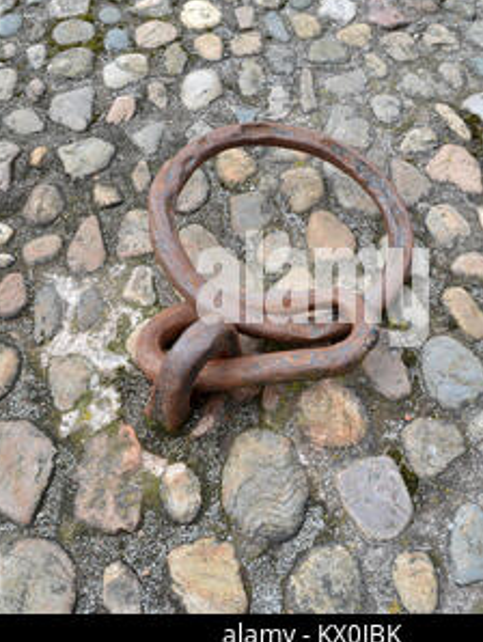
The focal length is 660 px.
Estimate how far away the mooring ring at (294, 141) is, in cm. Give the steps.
Edges: (147, 215), (410, 216)
True size: about 26.6 cm
Apparent size = sqrt((410 - 147)^2 + (216 - 215)^2) = 263 px
Depth = focal length * true size / apparent size = 660 * 26.6 / 263 = 66.8 cm
